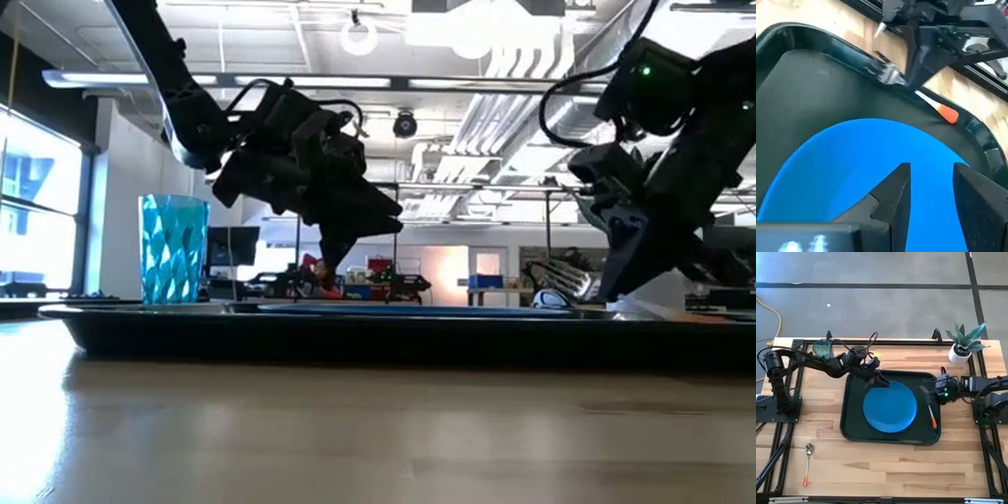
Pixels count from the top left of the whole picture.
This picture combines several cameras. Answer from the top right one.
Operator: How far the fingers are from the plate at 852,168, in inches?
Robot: I'd put it at 5.0 in.
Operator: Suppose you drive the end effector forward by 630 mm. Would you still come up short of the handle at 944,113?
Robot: no
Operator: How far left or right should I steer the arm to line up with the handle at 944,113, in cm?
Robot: Just about 4.0 cm right.
